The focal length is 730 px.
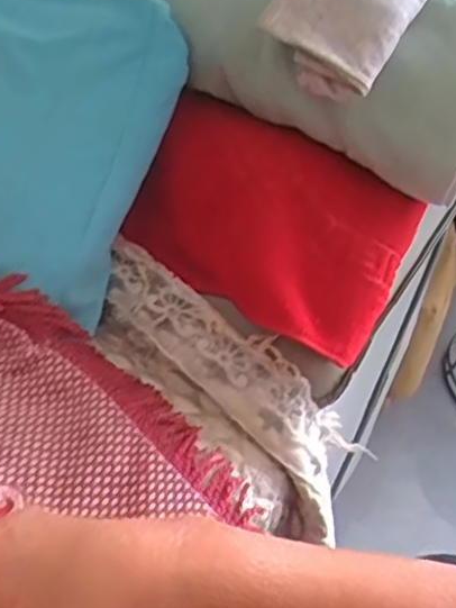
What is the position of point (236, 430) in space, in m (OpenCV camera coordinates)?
(0.006, 0.090, 0.525)

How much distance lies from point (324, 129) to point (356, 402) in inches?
14.47

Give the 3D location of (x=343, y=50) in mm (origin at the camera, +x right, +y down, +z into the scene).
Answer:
(79, -173, 490)

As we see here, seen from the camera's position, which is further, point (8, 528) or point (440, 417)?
point (440, 417)

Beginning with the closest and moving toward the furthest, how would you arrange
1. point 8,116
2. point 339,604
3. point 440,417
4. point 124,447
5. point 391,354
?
1. point 339,604
2. point 124,447
3. point 8,116
4. point 391,354
5. point 440,417

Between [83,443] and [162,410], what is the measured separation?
0.064 meters

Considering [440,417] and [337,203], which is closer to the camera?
[337,203]

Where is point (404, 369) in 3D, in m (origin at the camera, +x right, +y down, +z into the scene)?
(0.250, 0.092, 1.030)

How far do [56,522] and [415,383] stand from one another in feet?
2.686

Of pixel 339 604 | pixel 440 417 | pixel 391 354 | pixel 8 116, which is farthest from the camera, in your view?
pixel 440 417

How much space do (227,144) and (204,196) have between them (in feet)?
0.139

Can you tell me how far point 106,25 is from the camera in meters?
0.508

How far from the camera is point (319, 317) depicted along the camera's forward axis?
0.504 m

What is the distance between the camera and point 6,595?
29.9 cm

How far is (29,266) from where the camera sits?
572mm

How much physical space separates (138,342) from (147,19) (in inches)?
9.38

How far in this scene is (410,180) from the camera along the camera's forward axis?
0.543 metres

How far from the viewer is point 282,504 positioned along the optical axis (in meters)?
0.525

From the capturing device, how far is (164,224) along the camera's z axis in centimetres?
56.8

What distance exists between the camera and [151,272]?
0.561 meters

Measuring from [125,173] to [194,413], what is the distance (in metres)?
0.184

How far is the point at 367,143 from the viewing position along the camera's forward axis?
53.2 cm
